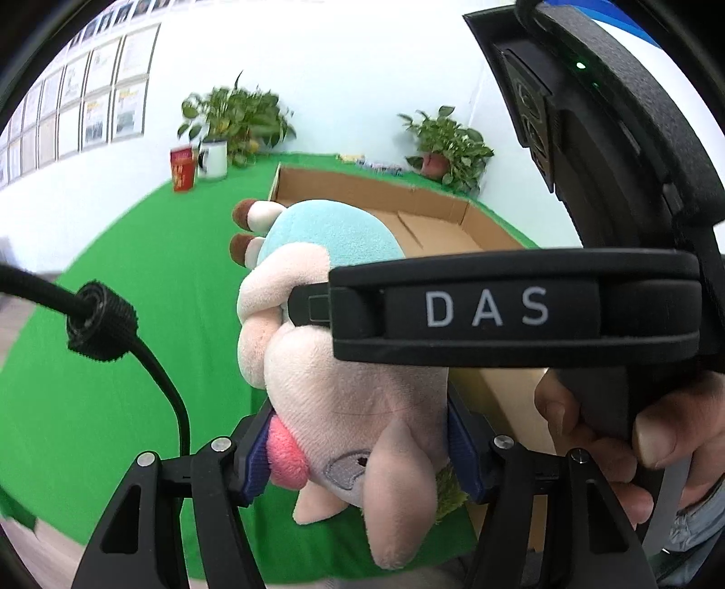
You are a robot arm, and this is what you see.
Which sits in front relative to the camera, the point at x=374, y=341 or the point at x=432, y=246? the point at x=374, y=341
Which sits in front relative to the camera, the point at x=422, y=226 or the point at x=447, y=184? the point at x=422, y=226
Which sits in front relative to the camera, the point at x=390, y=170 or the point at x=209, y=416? the point at x=209, y=416
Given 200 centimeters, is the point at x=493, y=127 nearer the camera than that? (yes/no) yes
